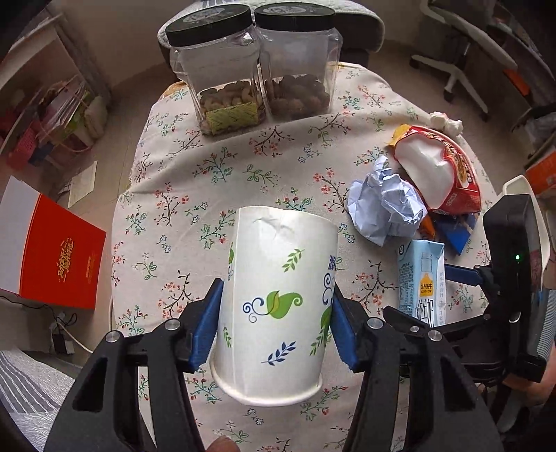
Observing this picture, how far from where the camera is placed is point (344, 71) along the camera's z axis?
30.1 centimetres

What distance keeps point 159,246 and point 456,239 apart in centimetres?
34.6

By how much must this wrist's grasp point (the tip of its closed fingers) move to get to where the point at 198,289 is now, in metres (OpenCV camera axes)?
(-0.076, 0.025, 0.073)

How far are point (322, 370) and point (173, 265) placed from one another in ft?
0.616

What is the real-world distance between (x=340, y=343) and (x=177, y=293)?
179mm

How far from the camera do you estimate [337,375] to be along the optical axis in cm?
16.6

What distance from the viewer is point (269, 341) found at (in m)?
0.080

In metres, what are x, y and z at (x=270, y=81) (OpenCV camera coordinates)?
(-0.003, -0.180, 0.215)

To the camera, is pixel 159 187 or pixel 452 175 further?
pixel 159 187

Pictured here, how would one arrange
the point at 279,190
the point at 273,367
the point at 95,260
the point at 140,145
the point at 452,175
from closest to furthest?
1. the point at 273,367
2. the point at 452,175
3. the point at 279,190
4. the point at 140,145
5. the point at 95,260

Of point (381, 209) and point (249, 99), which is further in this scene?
point (249, 99)

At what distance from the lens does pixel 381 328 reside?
73 millimetres

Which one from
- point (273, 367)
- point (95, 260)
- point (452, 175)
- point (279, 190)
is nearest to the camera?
point (273, 367)

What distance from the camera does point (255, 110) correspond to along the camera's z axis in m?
0.250

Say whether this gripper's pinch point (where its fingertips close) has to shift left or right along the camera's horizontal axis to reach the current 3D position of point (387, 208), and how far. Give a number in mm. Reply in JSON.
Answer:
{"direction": "right", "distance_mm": 87}

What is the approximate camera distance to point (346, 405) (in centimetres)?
15.3

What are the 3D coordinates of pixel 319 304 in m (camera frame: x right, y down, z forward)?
(0.020, 0.033, 0.090)

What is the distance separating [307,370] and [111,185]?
823 mm

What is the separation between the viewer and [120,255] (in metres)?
0.221

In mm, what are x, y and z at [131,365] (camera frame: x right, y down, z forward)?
(-58, 55, 60)

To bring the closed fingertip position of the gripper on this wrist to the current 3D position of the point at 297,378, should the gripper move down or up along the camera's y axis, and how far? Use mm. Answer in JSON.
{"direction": "down", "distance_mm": 31}

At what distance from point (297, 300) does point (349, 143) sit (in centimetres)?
24.0

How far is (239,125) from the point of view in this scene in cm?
26.3

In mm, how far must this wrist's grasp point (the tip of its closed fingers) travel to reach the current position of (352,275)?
105

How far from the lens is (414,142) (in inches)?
7.23

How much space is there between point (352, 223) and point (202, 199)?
0.170 m

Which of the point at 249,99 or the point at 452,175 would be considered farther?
the point at 249,99
